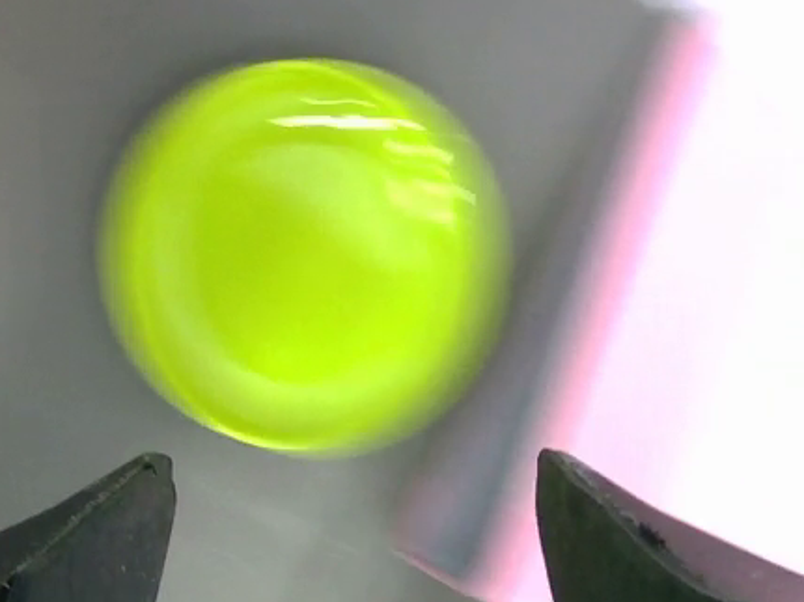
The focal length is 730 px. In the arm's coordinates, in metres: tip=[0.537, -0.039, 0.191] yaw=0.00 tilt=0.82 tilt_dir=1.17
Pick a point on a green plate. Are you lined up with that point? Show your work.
Green plate: at (304, 252)
Going straight down, the gripper lands at: (212, 379)
Offset right in the image ≈ 0.039 m
Offset up in the image ≈ 0.049 m
Image right, in the arm's axes = (cos(yaw), sin(yaw)) = (cos(0.00), sin(0.00)) = (1.000, 0.000)
Image up, in the arm's axes = (-sin(yaw), cos(yaw)) = (0.000, 1.000)
Move = offset right × image right + offset up × image up = 0.039 × (1.000, 0.000) + 0.049 × (0.000, 1.000) = (0.039, 0.049) m
Target = tip + move = (0.537, -0.039) + (0.039, 0.049) = (0.576, 0.010) m
Distance to move = √(0.039² + 0.049²) = 0.063 m
Lined up (within 0.02 m)? 0.063 ≥ 0.02, so no
